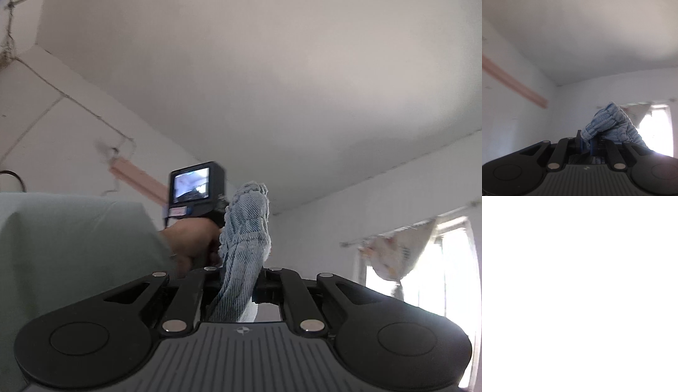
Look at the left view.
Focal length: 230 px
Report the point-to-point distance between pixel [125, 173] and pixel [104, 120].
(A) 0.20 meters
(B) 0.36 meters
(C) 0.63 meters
(C) 0.63 meters
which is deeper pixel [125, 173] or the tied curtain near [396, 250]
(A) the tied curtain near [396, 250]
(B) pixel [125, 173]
(B) pixel [125, 173]
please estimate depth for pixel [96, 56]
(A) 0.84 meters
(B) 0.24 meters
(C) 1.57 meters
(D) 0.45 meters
(C) 1.57 meters
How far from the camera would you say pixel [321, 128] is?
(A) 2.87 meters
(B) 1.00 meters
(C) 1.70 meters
(C) 1.70 meters
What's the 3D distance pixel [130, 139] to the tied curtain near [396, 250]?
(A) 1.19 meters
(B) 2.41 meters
(B) 2.41 meters
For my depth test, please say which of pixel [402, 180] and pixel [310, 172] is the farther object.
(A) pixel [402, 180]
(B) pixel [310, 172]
(B) pixel [310, 172]
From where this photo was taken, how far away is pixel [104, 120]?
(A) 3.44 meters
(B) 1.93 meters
(B) 1.93 meters
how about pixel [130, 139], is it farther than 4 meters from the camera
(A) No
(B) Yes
(A) No
